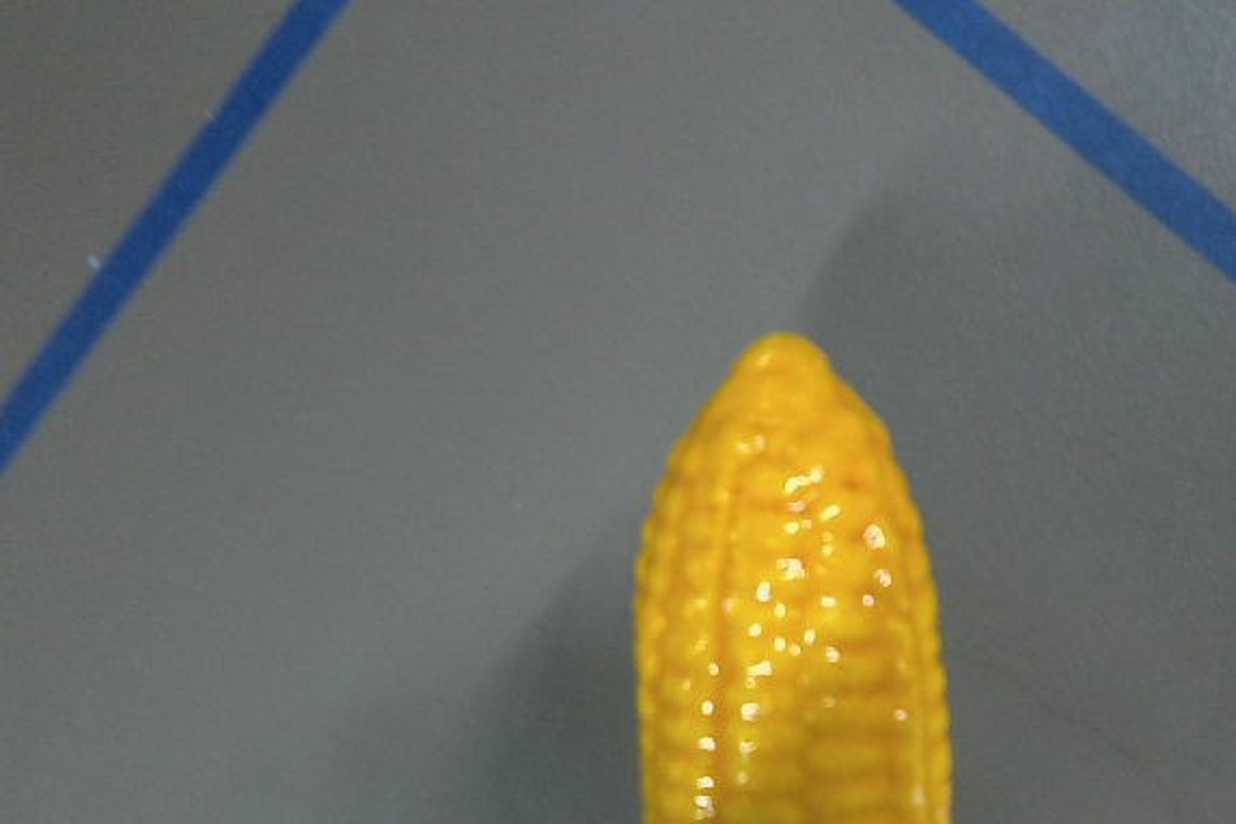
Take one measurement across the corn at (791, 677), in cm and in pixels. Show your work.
True span ≈ 4.0 cm
Edge pixels: (639, 683), (943, 673)
Apparent span = sqrt((943 - 639)^2 + (683 - 673)^2) = 304 px
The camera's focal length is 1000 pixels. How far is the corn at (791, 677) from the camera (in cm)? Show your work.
Depth = focal length * true span / apparent span = 1000 * 4.0 / 304 = 13.2 cm
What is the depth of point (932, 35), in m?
0.198
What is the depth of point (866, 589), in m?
0.127
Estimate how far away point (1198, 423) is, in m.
0.196
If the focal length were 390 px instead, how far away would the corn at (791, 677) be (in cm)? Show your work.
Depth = focal length * true span / apparent span = 390 * 4.0 / 304 = 5.1 cm
